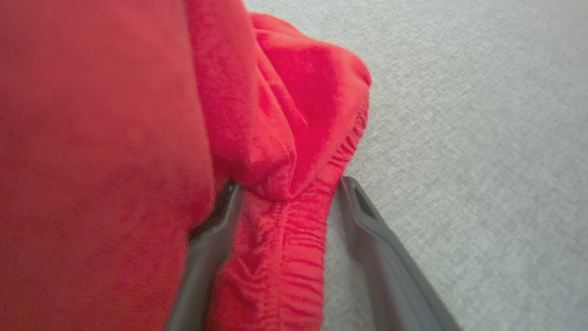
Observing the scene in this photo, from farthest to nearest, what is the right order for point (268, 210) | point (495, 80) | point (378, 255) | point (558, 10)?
point (558, 10), point (495, 80), point (268, 210), point (378, 255)

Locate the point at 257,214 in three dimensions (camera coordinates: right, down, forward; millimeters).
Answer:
(-13, 17, 89)

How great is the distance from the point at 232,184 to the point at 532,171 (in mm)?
126

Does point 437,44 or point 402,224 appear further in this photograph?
point 437,44

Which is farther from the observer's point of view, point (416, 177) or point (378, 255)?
point (416, 177)

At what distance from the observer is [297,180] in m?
0.093

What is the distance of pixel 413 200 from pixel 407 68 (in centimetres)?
7.5

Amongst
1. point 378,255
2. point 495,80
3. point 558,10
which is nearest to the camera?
point 378,255

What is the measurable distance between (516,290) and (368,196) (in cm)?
6.1

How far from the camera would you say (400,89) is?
0.405 ft

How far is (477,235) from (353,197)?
0.163ft

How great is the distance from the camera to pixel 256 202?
9.2cm

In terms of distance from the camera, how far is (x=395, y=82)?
12.6cm

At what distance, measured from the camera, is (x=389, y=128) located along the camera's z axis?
10.9cm

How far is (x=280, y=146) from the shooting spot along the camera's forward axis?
88 mm

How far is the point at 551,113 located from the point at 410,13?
94 mm

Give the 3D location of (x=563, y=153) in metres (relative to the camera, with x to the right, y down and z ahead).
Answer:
(0.125, -0.006, 0.115)

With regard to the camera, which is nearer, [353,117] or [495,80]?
[353,117]

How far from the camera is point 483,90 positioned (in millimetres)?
127

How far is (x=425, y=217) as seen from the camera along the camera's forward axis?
0.091 metres

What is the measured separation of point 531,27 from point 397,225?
0.176 metres

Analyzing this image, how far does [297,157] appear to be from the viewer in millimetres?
96

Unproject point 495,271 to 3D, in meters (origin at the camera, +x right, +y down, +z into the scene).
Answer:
(0.071, 0.038, 0.087)
